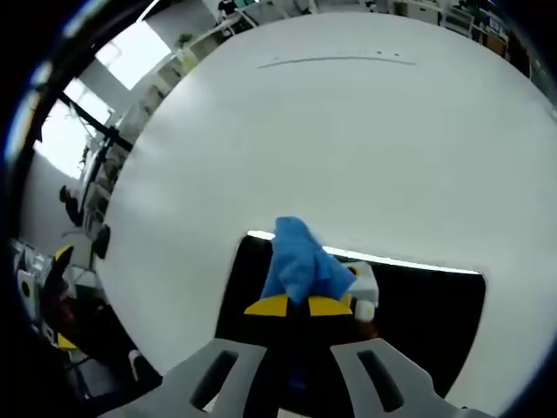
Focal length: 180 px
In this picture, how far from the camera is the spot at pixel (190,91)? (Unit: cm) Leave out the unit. 38.6
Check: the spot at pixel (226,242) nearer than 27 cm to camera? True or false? true
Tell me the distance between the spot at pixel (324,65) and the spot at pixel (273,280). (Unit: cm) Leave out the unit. 31.6
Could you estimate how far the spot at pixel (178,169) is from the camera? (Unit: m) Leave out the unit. 0.244
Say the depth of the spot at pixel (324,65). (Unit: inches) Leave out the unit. 8.9
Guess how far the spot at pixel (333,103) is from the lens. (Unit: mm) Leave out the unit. 188
